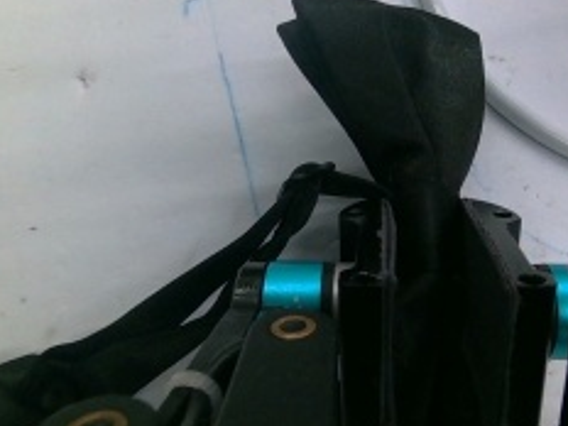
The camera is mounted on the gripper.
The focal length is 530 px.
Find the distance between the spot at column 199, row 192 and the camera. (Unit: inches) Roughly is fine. 5 in.
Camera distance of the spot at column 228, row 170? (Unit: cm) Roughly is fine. 12 cm.
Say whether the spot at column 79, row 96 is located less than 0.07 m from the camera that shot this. No.
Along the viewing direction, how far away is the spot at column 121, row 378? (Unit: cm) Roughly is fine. 9 cm.
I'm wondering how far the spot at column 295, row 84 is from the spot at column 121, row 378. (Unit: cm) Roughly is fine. 8 cm.
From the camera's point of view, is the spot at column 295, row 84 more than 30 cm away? No.
